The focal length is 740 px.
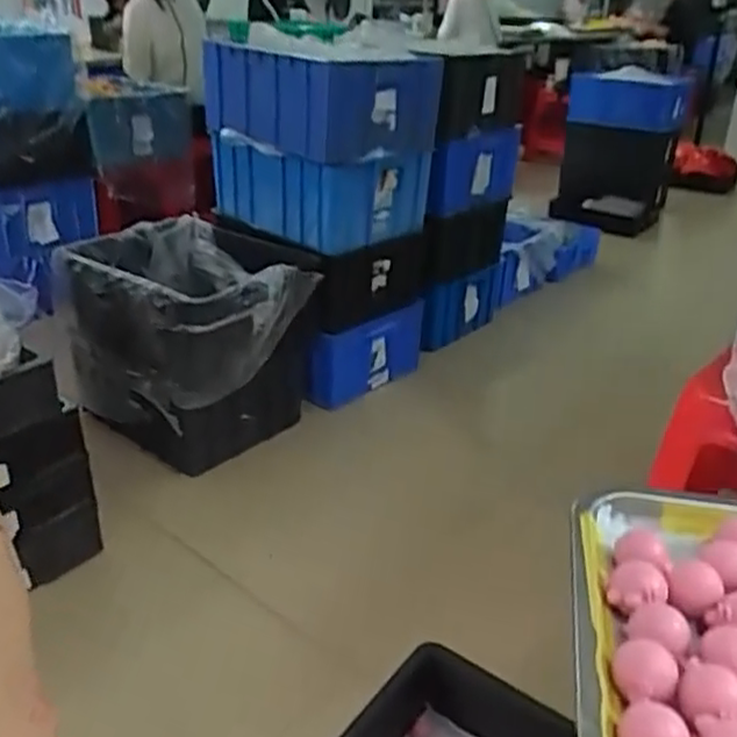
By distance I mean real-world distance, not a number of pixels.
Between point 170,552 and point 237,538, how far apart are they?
1.887ft

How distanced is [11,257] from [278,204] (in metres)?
0.930

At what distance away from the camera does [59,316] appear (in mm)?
1806

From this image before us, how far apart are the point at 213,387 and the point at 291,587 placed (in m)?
0.717

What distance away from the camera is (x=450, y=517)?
6.532 ft

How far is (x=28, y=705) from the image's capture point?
27.1cm

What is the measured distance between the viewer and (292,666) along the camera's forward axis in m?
1.316

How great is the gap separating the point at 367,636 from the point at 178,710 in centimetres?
73.9

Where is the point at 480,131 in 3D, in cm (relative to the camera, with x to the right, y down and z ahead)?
(30.1, -63.4, 199.2)

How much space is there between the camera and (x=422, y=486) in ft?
6.719

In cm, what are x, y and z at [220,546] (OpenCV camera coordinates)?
(-42.0, 50.5, 210.4)

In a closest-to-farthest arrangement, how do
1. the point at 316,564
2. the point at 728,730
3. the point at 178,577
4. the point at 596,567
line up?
1. the point at 728,730
2. the point at 596,567
3. the point at 178,577
4. the point at 316,564

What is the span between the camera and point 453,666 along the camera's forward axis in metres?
1.011

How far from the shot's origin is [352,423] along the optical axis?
83.48 inches

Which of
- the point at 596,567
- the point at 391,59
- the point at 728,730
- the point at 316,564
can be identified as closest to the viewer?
the point at 728,730

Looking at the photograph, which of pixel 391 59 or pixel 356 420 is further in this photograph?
pixel 356 420

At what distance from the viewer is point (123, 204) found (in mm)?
2661

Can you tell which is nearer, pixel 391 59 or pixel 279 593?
pixel 391 59

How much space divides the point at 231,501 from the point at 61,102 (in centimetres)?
122.3

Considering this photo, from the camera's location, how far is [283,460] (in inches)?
83.59

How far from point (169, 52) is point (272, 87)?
3.316 ft

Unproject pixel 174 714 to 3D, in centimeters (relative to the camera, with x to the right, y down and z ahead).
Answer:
(-34.0, 60.8, 130.6)
